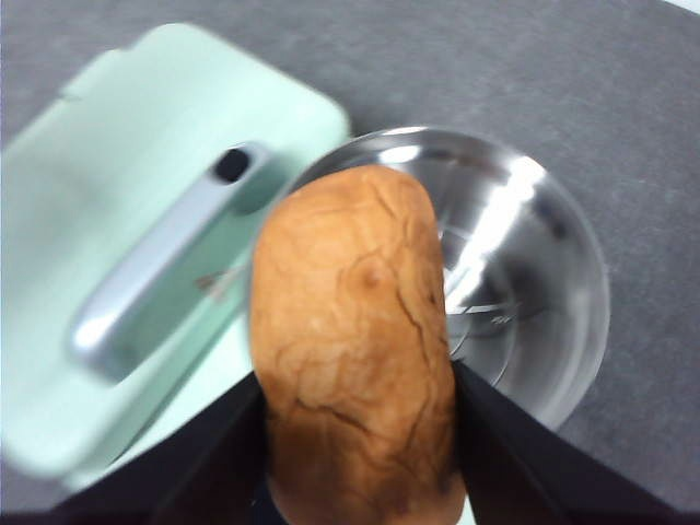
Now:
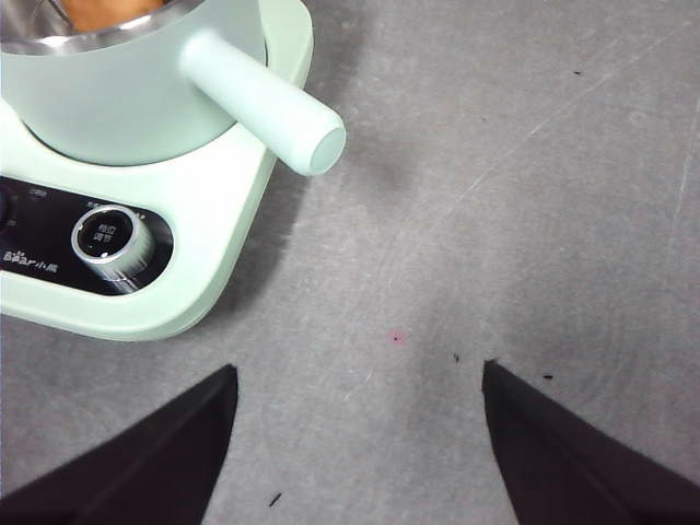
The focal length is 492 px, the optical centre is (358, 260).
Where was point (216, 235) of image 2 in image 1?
out of view
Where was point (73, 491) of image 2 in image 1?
on the gripper
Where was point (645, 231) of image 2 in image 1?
out of view
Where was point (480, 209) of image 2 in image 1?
out of view
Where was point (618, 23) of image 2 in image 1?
out of view
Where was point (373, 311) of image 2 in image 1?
out of view
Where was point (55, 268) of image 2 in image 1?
out of view
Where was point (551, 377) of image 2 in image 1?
out of view
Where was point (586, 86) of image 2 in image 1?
out of view
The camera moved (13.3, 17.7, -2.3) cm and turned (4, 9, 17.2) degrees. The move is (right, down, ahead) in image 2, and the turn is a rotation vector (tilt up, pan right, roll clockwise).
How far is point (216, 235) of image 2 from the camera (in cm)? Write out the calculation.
Match in image 1: out of view, so can't triangulate
Depth by eye ≈ 26.3 cm
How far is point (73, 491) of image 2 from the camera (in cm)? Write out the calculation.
Match in image 1: it moves with the camera, so can't triangulate
Depth by eye ≈ 7.1 cm
